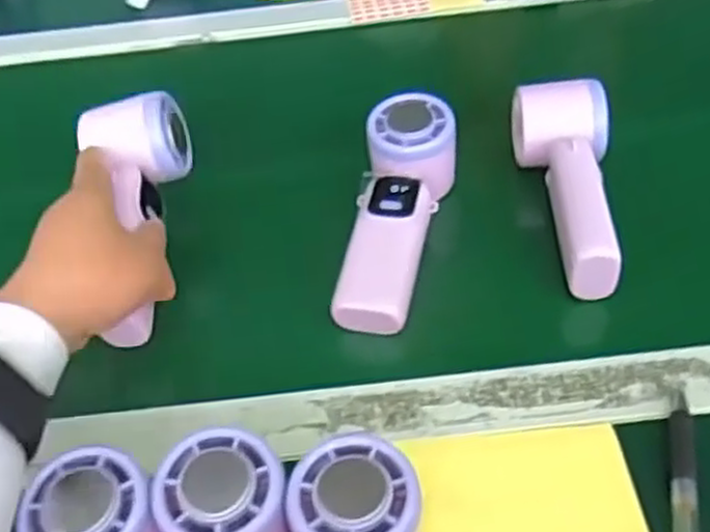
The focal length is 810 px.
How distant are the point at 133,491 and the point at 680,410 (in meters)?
0.27

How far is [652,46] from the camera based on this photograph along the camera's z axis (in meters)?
0.79

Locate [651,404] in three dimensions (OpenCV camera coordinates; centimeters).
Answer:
(15.1, 7.1, 41.4)

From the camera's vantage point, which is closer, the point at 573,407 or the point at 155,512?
the point at 155,512

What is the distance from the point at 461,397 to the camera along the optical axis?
428 mm

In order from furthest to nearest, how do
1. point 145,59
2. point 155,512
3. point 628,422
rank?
point 145,59
point 628,422
point 155,512

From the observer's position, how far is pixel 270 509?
33.5cm

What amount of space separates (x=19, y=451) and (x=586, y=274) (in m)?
0.31

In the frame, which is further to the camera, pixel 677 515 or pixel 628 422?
pixel 628 422

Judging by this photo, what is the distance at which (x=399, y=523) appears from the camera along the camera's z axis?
329 millimetres

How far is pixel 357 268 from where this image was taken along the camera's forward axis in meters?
0.47

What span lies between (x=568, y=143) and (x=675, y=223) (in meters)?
0.32

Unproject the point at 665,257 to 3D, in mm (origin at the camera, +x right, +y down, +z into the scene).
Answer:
(299, -8, 780)

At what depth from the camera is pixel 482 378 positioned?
1.437 ft

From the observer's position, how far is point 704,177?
75.4 cm

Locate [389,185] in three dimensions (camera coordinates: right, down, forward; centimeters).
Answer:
(2.2, -5.1, 50.6)

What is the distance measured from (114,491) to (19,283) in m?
0.11

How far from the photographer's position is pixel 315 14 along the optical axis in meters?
0.75

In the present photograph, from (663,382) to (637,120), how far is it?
17.72 inches

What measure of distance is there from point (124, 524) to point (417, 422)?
157mm

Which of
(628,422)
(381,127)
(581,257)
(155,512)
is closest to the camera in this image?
(155,512)

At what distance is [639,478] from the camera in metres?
0.39

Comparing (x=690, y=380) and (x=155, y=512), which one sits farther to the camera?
(x=690, y=380)
